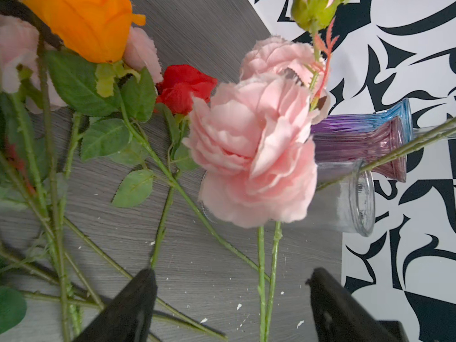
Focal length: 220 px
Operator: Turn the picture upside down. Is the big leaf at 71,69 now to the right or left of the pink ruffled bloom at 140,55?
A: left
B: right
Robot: B
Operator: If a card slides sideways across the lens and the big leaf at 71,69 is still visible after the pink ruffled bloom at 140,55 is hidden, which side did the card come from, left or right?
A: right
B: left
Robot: A
